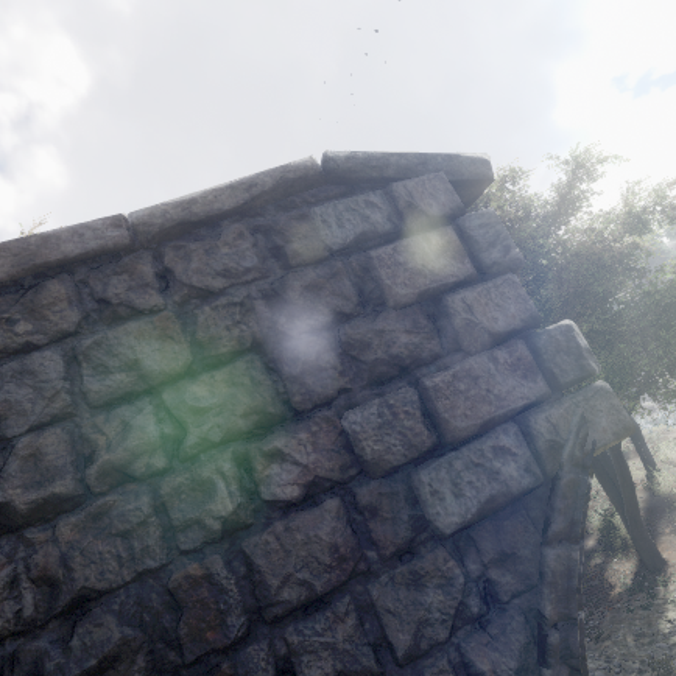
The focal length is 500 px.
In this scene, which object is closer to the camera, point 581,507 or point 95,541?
point 95,541

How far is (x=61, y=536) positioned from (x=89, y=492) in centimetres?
20

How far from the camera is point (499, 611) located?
2521mm

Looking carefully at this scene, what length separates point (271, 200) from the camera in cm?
314

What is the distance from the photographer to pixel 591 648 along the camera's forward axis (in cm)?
1034

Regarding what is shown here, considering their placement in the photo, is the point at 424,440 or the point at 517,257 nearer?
the point at 424,440

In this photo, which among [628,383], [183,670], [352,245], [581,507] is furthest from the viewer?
[628,383]

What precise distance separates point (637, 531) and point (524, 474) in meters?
11.8

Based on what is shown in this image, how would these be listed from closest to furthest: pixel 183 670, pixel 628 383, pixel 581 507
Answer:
pixel 183 670
pixel 581 507
pixel 628 383

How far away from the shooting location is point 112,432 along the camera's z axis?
8.64 feet

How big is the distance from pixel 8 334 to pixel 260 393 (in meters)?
1.34

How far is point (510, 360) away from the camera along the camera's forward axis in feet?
9.55

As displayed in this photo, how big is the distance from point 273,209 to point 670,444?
20.6 metres

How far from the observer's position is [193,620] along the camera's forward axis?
7.91ft

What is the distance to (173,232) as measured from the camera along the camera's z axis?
2995mm

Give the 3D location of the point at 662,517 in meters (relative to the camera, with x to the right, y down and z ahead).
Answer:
(8.84, 4.82, 13.51)

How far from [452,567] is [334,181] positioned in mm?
2343

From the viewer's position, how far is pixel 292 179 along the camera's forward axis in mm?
3190

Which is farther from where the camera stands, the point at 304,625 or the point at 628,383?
the point at 628,383

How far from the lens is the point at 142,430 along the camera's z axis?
8.69 ft

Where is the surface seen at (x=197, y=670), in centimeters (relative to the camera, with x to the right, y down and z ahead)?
(-59, 140, 235)

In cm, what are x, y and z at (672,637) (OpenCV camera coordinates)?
(627, 554, 954)

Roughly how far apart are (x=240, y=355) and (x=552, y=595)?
1.97 meters
